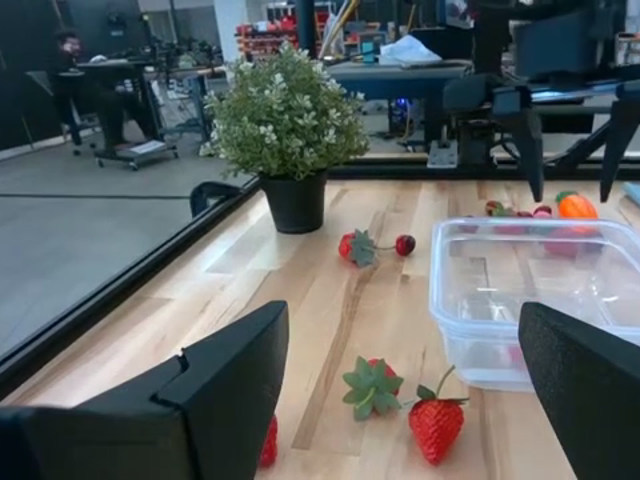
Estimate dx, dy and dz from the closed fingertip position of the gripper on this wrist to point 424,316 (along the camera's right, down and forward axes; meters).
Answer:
(0.071, 0.048, 0.268)

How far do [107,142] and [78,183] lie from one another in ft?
1.615

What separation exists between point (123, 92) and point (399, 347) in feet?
12.732

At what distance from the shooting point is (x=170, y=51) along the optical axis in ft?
11.867

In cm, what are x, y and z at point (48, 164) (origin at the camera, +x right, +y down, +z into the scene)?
(-231.6, -64.7, 396.1)

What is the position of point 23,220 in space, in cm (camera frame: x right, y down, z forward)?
(-180.2, -11.7, 283.0)

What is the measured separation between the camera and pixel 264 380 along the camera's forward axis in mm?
88

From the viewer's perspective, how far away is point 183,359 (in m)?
0.075

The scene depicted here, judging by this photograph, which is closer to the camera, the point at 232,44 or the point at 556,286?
the point at 556,286

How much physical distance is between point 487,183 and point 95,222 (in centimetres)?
258.1

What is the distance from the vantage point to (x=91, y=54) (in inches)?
144.28

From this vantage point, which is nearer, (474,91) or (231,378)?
(231,378)

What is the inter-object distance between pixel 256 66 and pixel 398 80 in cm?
45.2

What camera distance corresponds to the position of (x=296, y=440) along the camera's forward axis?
27.6 centimetres

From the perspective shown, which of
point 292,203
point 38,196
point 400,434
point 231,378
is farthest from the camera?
point 38,196

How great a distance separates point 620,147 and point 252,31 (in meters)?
3.217

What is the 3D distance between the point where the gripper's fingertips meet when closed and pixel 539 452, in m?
0.204

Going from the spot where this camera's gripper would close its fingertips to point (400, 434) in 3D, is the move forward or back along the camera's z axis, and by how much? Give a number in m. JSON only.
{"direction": "forward", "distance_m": 0.162}

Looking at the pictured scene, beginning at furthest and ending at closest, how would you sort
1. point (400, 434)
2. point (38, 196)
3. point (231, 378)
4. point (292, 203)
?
point (38, 196) > point (292, 203) > point (400, 434) > point (231, 378)

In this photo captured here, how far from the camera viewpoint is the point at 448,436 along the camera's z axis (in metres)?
0.244

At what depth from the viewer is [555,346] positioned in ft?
0.278

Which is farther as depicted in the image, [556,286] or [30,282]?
[30,282]

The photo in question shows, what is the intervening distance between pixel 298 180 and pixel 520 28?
11.72 inches

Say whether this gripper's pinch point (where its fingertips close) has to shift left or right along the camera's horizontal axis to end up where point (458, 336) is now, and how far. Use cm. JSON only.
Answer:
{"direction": "right", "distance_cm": 6.2}

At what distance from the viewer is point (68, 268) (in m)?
2.195

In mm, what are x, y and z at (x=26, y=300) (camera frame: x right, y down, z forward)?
(-1247, 261, 1972)

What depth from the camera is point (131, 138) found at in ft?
12.691
